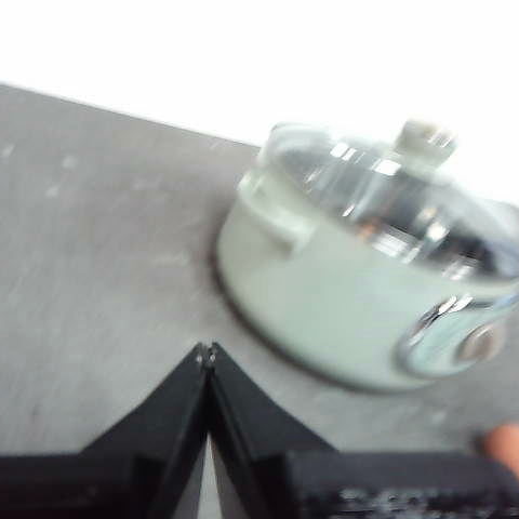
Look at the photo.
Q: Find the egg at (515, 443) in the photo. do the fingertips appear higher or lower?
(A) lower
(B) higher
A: (B) higher
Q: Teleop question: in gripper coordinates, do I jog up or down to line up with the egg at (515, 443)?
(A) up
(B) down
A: (B) down
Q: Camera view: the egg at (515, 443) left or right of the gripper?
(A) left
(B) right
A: (B) right
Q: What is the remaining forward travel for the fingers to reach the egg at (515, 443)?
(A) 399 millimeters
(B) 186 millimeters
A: (B) 186 millimeters
